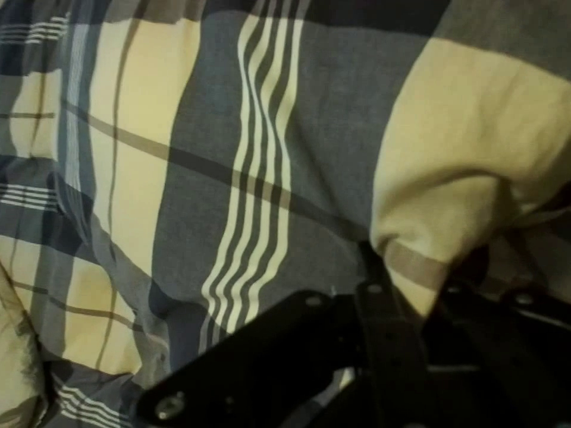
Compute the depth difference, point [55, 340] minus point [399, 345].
~0.627m
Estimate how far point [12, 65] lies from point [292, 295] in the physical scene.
~0.989m
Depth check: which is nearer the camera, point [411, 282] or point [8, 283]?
point [411, 282]
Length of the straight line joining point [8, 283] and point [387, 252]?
~0.894m
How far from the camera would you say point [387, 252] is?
~0.134m
